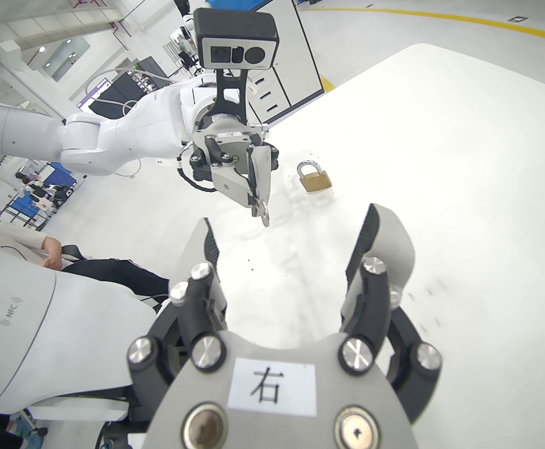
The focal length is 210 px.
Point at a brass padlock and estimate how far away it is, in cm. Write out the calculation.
Pixel: (316, 181)
Edge pixels: (301, 181), (323, 170)
Size in pixels = √((323 − 301)² + (181 − 170)²) = 25 px
True size ≈ 4.0 cm
Distance = focal length × true size ÷ size in pixels = 210 × 4.0 ÷ 25 = 33.6 cm
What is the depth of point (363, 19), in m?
2.745
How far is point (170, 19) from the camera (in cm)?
435.1
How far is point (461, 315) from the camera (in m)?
0.175
